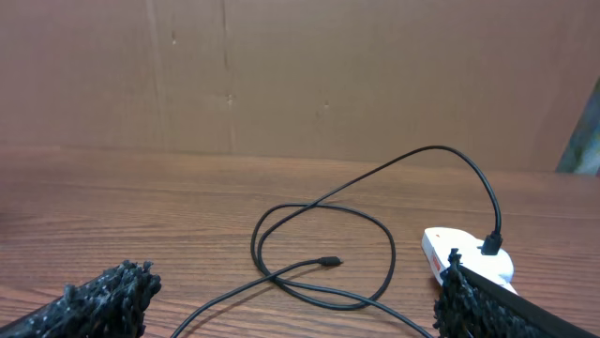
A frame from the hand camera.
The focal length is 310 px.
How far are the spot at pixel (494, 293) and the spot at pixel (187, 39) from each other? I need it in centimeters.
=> 61.9 cm
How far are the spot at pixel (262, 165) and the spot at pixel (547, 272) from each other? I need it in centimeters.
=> 45.6 cm
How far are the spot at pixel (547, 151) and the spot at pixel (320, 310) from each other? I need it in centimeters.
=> 58.4 cm
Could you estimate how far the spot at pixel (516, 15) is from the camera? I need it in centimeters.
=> 50.9 cm
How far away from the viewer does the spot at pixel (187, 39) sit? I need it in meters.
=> 0.568 m
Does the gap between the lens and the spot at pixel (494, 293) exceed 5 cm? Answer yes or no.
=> yes
